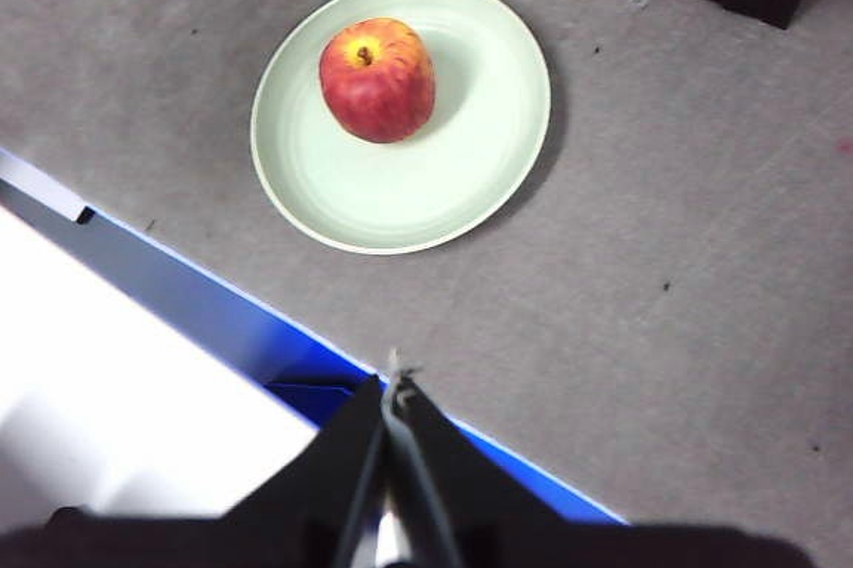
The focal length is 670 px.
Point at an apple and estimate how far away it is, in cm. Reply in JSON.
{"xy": [376, 76], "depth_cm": 39.5}
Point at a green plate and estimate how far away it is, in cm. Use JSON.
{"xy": [365, 197], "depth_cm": 44.5}
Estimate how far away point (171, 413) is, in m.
0.43
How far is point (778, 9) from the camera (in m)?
0.41
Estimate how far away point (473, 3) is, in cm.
45.3
